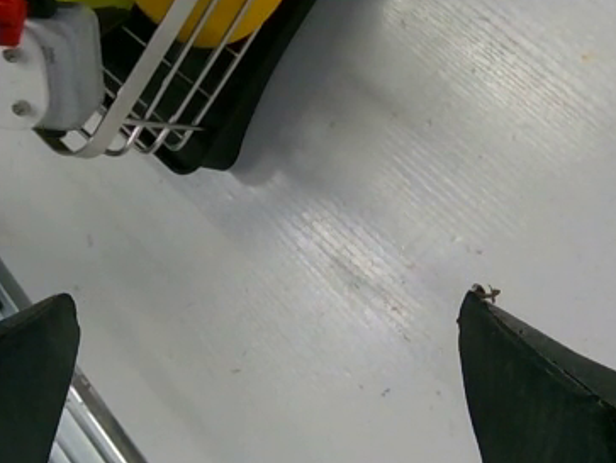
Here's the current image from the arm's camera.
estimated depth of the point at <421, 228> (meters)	0.40
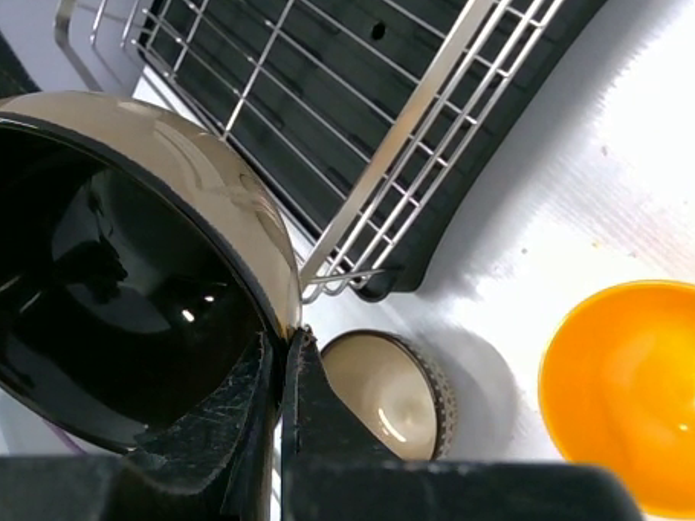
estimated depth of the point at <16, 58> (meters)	0.21
